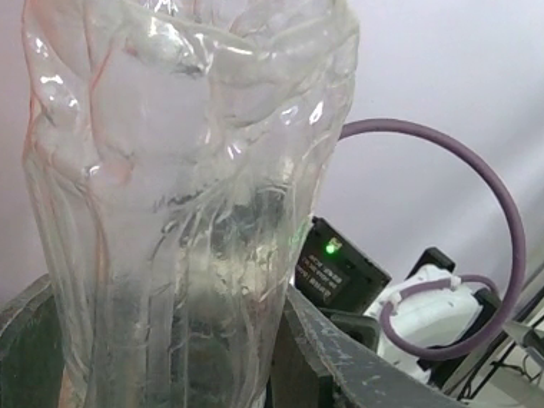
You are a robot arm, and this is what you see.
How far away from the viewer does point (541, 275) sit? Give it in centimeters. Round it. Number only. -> 80
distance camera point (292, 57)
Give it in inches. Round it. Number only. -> 5
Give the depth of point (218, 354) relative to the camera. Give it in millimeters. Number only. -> 136
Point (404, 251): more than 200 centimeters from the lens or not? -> No
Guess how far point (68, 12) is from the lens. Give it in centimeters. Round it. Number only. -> 11
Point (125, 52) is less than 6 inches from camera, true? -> Yes
